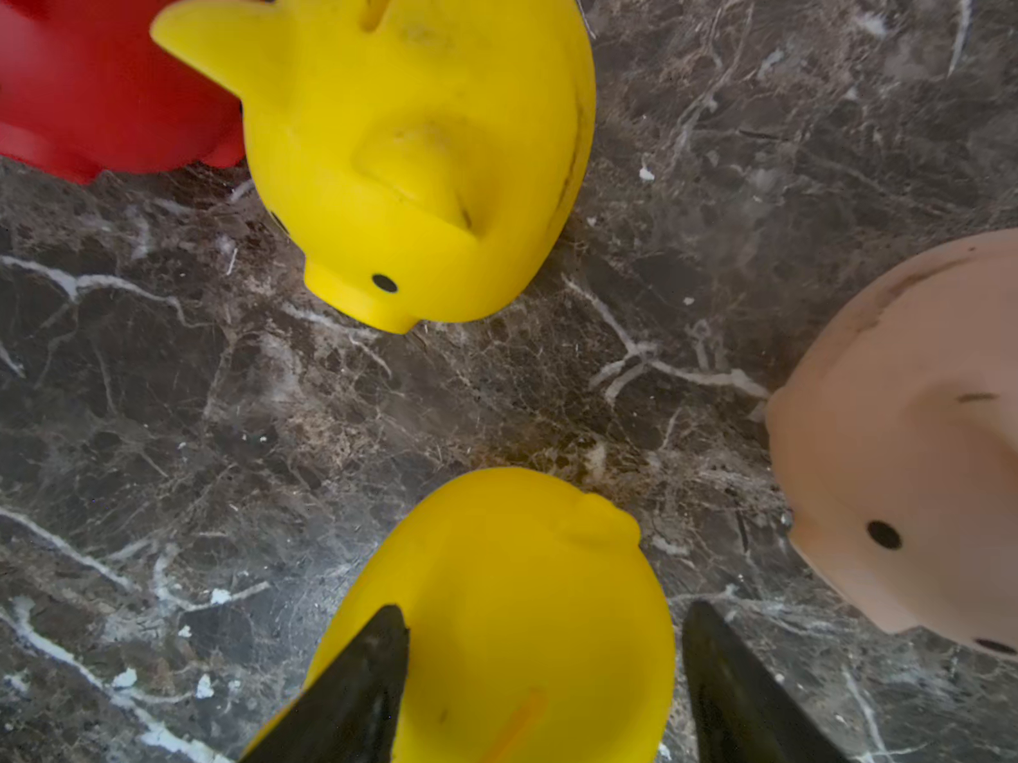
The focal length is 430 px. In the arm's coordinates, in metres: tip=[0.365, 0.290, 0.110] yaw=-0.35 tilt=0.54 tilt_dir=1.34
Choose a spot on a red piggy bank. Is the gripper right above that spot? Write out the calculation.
Red piggy bank: pixel (56, 84)
Going straight down, the gripper lands at: (549, 617)
Error right in the picture ≈ -0.156 m
Error up in the picture ≈ 0.140 m
Picture right, in the arm's axes = (cos(yaw), sin(yaw)) = (cos(-0.35), sin(-0.35)) = (0.939, -0.343)
Picture up, in the arm's axes = (-sin(yaw), cos(yaw)) = (0.343, 0.939)
Move = error right · picture right + error up · picture up = -0.156 · (0.939, -0.343) + 0.140 · (0.343, 0.939) = (-0.098, 0.185) m
Target = tip + move = (0.365, 0.290) + (-0.098, 0.185) = (0.267, 0.475) m
Distance to move = √((-0.098)² + 0.185²) = 0.209 m
Lined up (within 0.02 m)? 0.209 ≥ 0.02, so no
